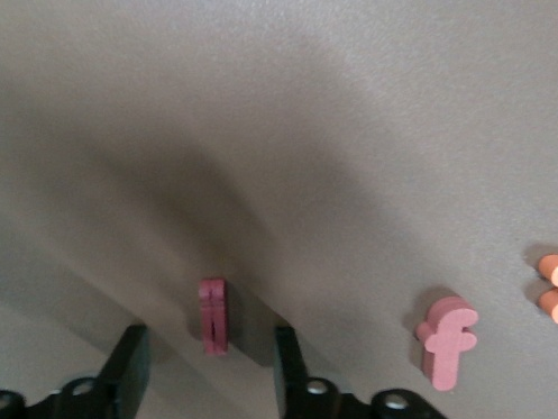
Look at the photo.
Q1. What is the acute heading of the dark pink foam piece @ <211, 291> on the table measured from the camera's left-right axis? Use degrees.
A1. 89°.

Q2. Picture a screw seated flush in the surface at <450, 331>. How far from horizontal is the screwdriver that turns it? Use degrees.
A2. 84°.

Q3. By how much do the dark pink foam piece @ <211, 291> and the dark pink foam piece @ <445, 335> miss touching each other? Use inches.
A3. 2.5 inches.

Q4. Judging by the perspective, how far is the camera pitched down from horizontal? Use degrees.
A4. 69°.

